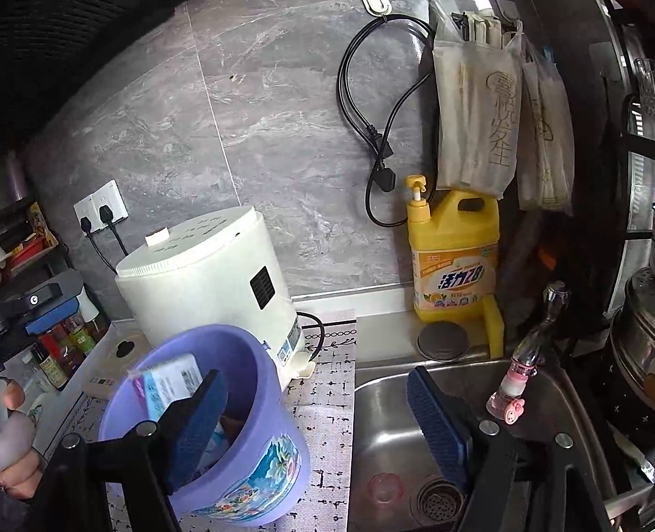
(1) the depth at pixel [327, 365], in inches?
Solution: Somewhere near 17.1 inches.
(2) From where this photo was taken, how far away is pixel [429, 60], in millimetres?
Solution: It's 337 millimetres away.
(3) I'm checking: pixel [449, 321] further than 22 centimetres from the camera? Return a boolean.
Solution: True
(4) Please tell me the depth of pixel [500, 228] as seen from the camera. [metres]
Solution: Somewhere near 0.408 metres.
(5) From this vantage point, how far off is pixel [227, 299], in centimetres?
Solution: Roughly 30.7 centimetres from the viewpoint.
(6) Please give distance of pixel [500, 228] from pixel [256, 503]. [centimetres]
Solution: They're about 49.1 centimetres apart.
